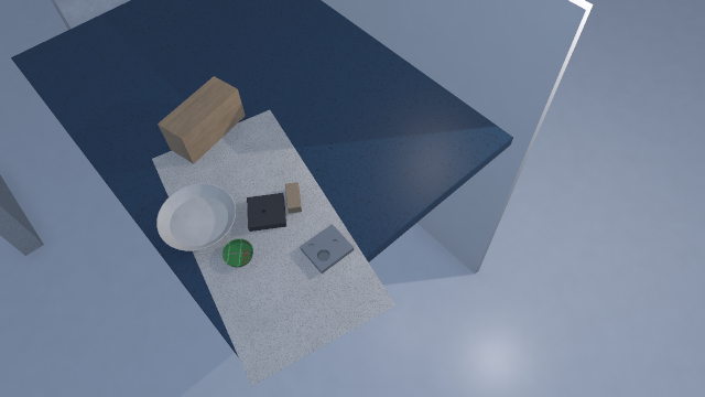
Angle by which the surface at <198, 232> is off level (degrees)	0
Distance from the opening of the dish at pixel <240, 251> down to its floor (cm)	0.8
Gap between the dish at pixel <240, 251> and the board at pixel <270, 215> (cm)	2.2
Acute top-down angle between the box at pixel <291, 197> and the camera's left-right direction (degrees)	81
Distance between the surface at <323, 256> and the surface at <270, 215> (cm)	12.9
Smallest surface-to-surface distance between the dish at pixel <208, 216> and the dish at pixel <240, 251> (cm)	1.4
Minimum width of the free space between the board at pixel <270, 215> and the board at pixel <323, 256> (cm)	5.6
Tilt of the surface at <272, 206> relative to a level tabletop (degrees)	0
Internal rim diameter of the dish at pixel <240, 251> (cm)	5.2
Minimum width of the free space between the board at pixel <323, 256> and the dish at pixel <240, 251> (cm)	8.4
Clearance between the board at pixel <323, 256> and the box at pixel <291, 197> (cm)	6.3
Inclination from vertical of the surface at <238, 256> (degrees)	89
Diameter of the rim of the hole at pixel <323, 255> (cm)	2.4
